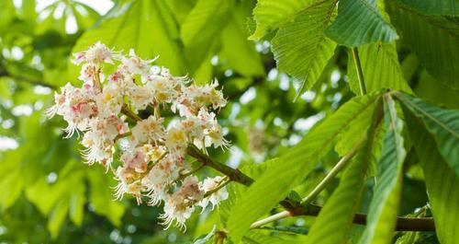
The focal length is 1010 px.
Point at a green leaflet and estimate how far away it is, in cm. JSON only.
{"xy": [292, 168], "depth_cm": 66.0}
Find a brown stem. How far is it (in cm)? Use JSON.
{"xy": [220, 167], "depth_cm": 71.5}
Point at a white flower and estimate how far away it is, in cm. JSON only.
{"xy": [95, 55], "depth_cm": 80.8}
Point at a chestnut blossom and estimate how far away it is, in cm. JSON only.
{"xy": [145, 129], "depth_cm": 72.7}
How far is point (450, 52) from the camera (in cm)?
79.0
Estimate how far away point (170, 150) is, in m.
0.727
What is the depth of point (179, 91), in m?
0.796
